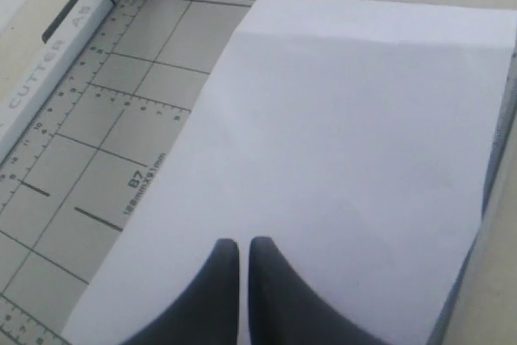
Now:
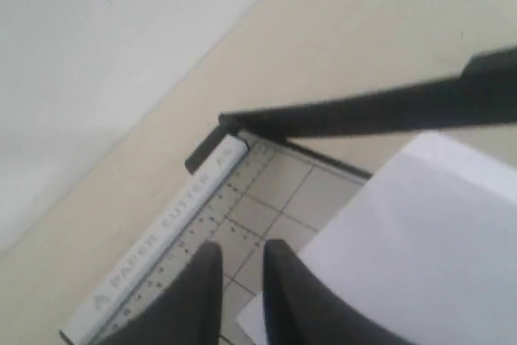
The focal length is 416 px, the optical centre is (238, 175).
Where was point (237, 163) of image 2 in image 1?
[101, 22]
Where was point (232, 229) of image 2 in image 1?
[97, 95]
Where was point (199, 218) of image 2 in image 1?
[58, 93]
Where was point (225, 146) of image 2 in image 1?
[82, 4]
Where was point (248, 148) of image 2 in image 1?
[113, 3]
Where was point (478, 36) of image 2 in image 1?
out of view
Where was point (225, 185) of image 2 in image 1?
[88, 49]
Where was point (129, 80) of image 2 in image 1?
out of view
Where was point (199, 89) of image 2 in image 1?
out of view
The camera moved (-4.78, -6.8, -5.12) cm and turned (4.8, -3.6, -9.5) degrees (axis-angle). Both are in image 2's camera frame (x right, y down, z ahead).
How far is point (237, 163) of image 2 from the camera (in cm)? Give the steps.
In image 1: (101, 22)
Lens distortion: small
With the camera's turn undone = (101, 22) rotated by (-4.8, 3.6, 9.5) degrees = (156, 45)
Shift in y = 45 - 163 = -118 px
Pixels from centre = 45 - 175 = -130 px
Depth = (focal length · move down - pixels from centre · move ahead) / shift = (416 · (-6.8) - (-130) · (-5.12)) / (-118) = (-2828.8 - 665.6) / (-118) = -3494.4 / (-118) = 29.6 cm
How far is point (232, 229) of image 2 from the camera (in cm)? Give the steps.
In image 1: (97, 95)
Lens distortion: small
With the camera's turn undone = (97, 95) rotated by (-4.8, 3.6, 9.5) degrees = (139, 112)
Shift in y = 112 - 229 = -117 px
Pixels from centre = 112 - 175 = -63 px
Depth = (focal length · move down - pixels from centre · move ahead) / shift = (416 · (-6.8) - (-63) · (-5.12)) / (-117) = (-2828.8 - 322.56) / (-117) = -3151.36 / (-117) = 26.9 cm
